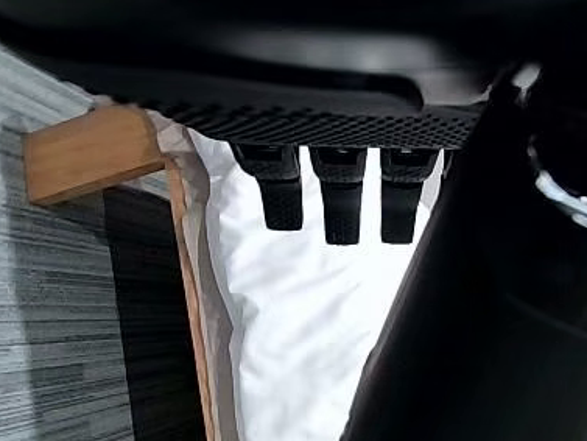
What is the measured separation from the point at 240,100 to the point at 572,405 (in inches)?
2.49

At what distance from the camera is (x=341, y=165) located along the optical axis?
14.9 cm

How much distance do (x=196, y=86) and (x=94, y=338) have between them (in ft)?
3.506

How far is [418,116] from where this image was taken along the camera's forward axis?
0.238 ft

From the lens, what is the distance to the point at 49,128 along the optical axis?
39.35 inches

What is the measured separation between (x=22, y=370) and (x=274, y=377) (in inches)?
17.61

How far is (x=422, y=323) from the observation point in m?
0.064

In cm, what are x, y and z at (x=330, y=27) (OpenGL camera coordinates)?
(0.4, 2.2, -5.5)

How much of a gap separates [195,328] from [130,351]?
1.105 ft

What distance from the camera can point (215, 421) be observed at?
801 mm

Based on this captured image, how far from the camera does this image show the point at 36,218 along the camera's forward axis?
3.292 ft

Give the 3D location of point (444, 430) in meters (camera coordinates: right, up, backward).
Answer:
(0.021, -0.029, -0.062)

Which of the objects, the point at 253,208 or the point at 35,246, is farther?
the point at 35,246

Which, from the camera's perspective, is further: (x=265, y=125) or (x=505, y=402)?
(x=265, y=125)

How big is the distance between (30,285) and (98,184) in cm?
21.6

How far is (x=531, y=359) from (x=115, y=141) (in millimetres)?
959

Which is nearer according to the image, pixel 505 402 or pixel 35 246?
pixel 505 402

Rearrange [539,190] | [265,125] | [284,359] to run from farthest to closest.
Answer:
1. [284,359]
2. [265,125]
3. [539,190]

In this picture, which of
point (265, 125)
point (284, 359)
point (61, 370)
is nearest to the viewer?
point (265, 125)

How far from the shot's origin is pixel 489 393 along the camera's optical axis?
0.058 metres

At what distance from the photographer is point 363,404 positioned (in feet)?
0.252

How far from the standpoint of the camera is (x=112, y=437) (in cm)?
100.8

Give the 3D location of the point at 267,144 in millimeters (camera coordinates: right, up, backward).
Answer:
(-5, 16, -106)
